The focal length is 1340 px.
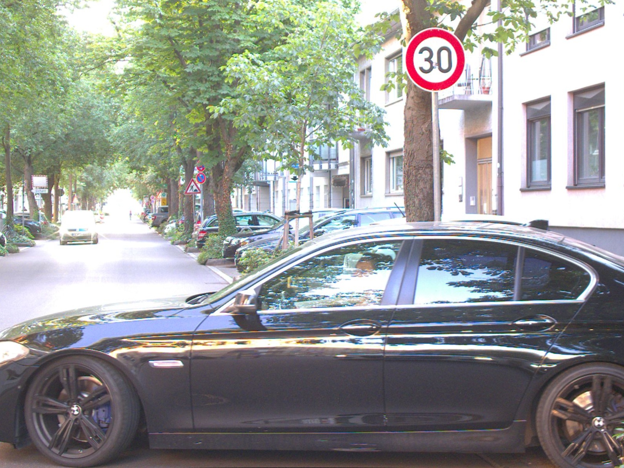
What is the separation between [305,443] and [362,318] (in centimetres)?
79

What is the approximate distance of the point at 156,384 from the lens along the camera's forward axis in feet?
24.9

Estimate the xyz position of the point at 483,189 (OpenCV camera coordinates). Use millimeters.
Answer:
(4545, -1162, 35497)

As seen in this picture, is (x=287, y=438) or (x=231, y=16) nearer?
(x=287, y=438)

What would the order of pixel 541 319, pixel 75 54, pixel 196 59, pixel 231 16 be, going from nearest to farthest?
pixel 541 319
pixel 231 16
pixel 196 59
pixel 75 54

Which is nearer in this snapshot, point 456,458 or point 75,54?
point 456,458

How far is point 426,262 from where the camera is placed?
7701mm

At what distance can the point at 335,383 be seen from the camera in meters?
7.46

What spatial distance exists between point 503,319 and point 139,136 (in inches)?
2767

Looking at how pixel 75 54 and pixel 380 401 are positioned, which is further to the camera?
pixel 75 54

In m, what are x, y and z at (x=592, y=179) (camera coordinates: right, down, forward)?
(5.62, -1.09, 26.84)

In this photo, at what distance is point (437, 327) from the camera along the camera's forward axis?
24.7 feet

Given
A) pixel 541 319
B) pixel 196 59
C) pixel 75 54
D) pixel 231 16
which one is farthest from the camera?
pixel 75 54

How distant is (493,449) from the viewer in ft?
24.6

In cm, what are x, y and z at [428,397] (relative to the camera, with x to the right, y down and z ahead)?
(65, 92, 754)

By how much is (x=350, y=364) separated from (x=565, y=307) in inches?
59.2

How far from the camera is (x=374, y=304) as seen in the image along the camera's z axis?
7.93 meters

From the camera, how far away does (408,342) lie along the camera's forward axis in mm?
7608

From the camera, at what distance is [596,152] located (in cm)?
2690

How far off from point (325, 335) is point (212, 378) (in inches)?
27.1

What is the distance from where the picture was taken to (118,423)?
7634mm

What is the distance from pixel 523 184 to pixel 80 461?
2396cm

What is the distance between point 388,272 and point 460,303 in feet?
4.52
